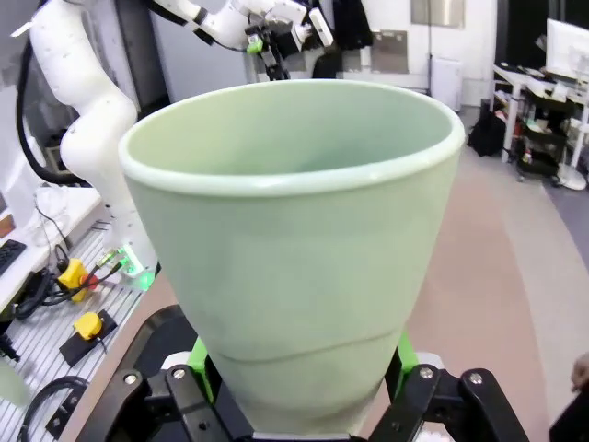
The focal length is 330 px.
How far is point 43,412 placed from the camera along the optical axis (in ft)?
1.513

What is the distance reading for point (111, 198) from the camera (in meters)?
0.623

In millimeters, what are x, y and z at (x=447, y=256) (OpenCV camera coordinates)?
(242, 38, 497)

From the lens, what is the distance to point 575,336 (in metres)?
1.131

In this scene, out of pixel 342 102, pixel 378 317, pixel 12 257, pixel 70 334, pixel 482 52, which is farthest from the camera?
pixel 482 52

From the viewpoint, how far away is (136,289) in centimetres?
70.8

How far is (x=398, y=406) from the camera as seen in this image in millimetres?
83

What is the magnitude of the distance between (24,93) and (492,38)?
4081mm

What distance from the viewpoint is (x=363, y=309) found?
0.068 m

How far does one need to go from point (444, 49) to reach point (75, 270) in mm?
3880

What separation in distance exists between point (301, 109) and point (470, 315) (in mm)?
411

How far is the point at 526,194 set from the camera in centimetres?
200.9

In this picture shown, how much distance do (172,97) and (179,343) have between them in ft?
14.368

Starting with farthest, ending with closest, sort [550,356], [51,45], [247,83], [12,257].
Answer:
[247,83]
[550,356]
[12,257]
[51,45]

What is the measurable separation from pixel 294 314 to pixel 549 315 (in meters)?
1.765

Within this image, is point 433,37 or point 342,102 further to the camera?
point 433,37

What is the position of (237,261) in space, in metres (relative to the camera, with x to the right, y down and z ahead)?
(-0.010, 0.005, 0.057)

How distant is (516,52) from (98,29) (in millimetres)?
4612

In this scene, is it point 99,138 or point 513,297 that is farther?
point 99,138

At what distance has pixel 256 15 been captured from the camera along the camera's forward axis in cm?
62.2

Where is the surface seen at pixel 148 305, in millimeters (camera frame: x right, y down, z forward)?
(-230, 113, 481)

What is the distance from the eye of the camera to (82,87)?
493 millimetres

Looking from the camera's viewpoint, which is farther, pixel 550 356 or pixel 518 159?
pixel 518 159
